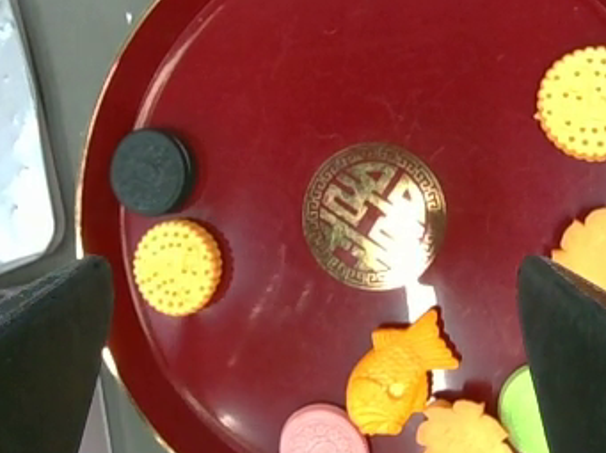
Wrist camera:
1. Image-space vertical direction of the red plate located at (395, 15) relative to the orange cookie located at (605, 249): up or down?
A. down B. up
B. up
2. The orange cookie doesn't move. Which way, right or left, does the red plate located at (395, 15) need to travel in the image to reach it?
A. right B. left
A. right
